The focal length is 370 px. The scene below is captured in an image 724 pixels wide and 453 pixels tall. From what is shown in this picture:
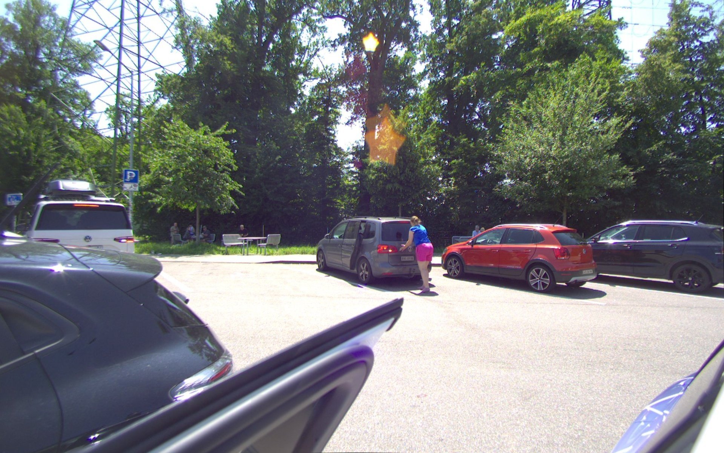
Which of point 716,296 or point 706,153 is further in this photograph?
point 706,153

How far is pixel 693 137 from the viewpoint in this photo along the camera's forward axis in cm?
2028

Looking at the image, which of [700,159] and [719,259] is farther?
[700,159]

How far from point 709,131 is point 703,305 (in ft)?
60.3

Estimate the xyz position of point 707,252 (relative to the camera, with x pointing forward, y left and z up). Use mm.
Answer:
(8192, -7663, -644)

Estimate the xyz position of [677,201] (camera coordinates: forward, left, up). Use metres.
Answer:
(20.49, -17.52, 1.09)

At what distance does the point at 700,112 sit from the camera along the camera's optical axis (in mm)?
22507

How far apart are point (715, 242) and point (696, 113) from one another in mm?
21096

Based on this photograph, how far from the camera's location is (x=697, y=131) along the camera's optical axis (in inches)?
891

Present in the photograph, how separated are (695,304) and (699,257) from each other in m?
2.08

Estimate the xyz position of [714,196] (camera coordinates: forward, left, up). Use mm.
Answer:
(19461, -18542, 1265)

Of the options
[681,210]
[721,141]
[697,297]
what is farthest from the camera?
[721,141]

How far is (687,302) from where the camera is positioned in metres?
7.10

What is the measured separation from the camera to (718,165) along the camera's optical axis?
2011 centimetres

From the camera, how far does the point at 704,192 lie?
20.5 m

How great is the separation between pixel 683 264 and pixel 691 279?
1.15 feet

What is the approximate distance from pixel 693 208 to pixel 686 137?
3.73 m

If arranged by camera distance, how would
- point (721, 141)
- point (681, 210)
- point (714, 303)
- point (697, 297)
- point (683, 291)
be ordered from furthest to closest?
1. point (721, 141)
2. point (681, 210)
3. point (683, 291)
4. point (697, 297)
5. point (714, 303)

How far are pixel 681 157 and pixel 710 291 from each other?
48.0ft

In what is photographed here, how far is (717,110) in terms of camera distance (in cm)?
2256

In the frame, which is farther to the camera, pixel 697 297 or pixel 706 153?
pixel 706 153

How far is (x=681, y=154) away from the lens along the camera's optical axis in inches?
773

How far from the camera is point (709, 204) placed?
19685 mm
